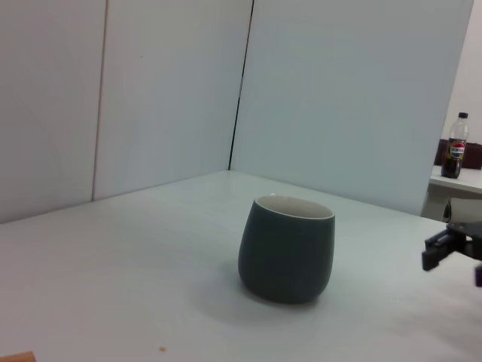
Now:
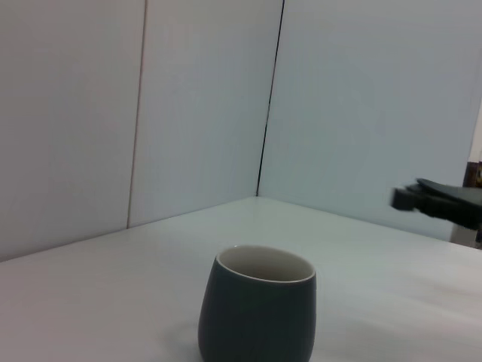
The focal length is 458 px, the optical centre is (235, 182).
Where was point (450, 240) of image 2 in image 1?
[421, 214]
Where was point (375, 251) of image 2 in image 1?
[347, 225]
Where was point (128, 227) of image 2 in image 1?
[93, 200]
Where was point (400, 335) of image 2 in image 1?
[371, 307]
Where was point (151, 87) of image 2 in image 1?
[116, 51]
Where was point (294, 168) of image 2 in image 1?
[268, 142]
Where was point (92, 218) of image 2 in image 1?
[53, 190]
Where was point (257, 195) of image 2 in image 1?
[229, 169]
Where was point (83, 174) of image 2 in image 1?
[42, 143]
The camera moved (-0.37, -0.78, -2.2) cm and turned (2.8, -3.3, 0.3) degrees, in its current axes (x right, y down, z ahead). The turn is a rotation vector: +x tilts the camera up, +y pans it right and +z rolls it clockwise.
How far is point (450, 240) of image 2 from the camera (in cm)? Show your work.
Match in image 1: (421, 214)
Lens distortion: small
With the camera's turn undone = (421, 214) rotated by (-2.8, 3.3, -0.3) degrees = (454, 237)
Disparity in x = 454 - 450 = 4 px, too small to triangulate
Estimated depth ~ 85.1 cm
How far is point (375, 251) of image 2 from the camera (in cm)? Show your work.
Match in image 1: (347, 225)
Lens distortion: small
With the camera's turn undone = (347, 225) rotated by (-2.8, 3.3, -0.3) degrees = (376, 248)
Disparity in y = 248 - 251 = -3 px, too small to triangulate
Estimated depth ~ 72.5 cm
